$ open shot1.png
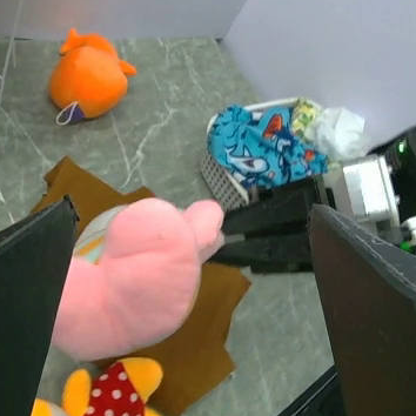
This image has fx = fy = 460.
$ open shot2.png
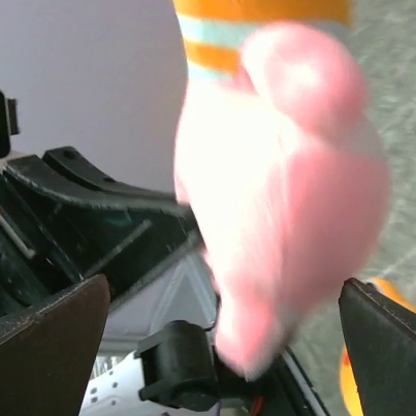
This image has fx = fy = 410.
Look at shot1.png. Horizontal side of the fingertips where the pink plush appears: left
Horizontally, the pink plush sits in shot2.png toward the right.
